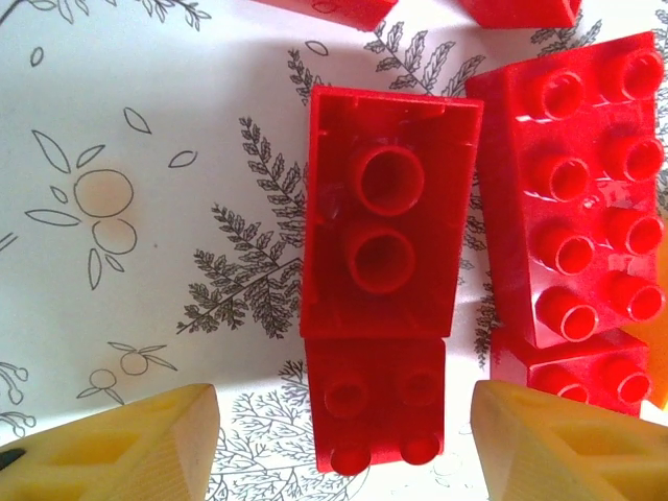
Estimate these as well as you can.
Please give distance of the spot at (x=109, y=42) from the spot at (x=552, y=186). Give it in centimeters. 9.6 centimeters or so.
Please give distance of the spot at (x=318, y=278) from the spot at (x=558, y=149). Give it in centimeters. 5.6 centimeters or so.
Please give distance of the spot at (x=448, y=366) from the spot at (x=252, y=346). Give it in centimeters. 5.5 centimeters or so.
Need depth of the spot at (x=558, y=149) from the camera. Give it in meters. Roughly 0.083 meters.
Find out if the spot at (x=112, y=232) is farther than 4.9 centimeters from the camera yep
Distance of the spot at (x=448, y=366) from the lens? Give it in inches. Its depth is about 4.5 inches.
